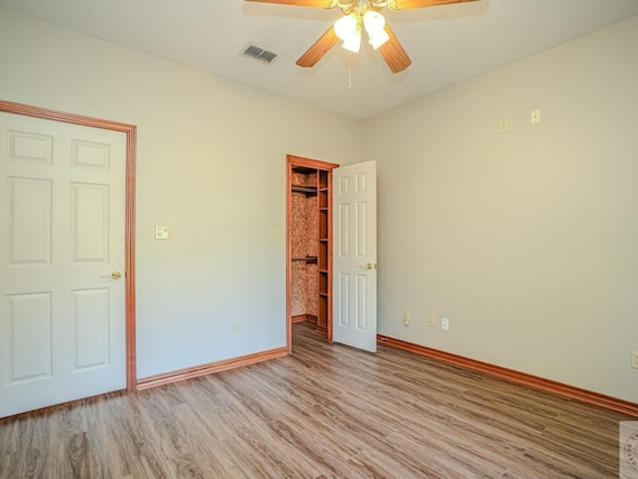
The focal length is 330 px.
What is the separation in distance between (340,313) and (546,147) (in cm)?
277

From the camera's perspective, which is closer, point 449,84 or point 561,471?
point 561,471

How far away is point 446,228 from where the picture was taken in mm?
3512

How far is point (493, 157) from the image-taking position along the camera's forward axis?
3.13 m

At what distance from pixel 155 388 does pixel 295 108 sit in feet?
10.6

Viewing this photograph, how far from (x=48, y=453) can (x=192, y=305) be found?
1.37 metres

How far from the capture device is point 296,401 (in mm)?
2625

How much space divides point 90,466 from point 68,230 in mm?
1671

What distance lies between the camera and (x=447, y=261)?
3.50 meters

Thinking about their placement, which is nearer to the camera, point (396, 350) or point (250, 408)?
point (250, 408)

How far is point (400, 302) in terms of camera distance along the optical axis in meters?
3.96

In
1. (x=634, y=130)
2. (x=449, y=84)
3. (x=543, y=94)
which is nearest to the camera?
(x=634, y=130)

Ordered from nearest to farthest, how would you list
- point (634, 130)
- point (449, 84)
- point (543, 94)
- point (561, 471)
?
point (561, 471)
point (634, 130)
point (543, 94)
point (449, 84)

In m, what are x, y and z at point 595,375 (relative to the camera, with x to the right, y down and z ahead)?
(2.19, 1.07, 2.53)

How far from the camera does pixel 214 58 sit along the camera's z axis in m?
2.97

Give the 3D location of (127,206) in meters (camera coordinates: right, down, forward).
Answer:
(-1.62, -0.28, 2.80)

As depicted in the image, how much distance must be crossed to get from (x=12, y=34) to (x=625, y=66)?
449cm

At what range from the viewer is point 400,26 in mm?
2461

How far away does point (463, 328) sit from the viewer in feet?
11.0

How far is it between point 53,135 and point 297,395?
280 cm

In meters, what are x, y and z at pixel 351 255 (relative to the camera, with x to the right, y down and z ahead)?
(0.40, 0.19, 4.00)

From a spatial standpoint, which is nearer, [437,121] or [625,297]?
[625,297]

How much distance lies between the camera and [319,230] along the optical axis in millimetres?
4907
